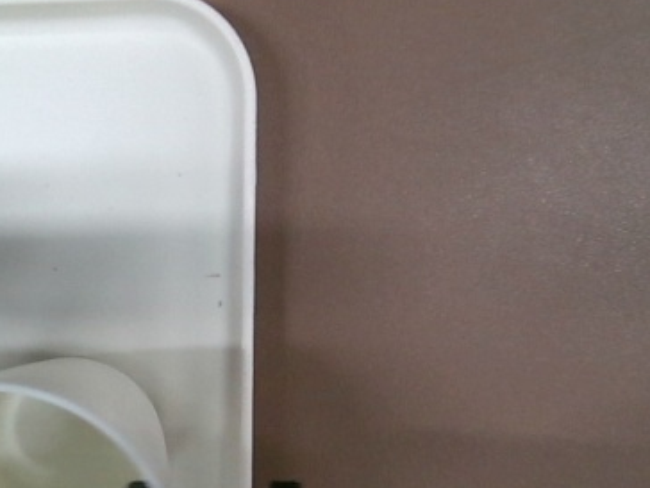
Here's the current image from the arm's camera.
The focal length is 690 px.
(1) Tell me the distance from the viewpoint to the point at x=325, y=270. Report lengths in cm.
Solution: ~21.4 cm
(2) Would you say the point at x=133, y=417 is behind the point at x=354, y=120, depth-wise, from the camera's view? (yes/no)
Solution: no
(3) Guess how far the point at x=595, y=481 is from the lens. Report lengths in cm.
Solution: ~21.3 cm
(4) For this image, determine the depth of the point at x=177, y=274. Report lengths in cm.
Solution: ~21.1 cm
(5) Calculate the distance from the point at x=325, y=270 to the point at x=133, y=417. Report lengths in cm.
Solution: ~7.2 cm
(6) How far off is the point at x=134, y=118 from whoever took this picture (cm)?
Solution: ~21.1 cm
(7) How far is the point at x=500, y=469 from where the picture was taken (cm)?
Solution: ~21.4 cm
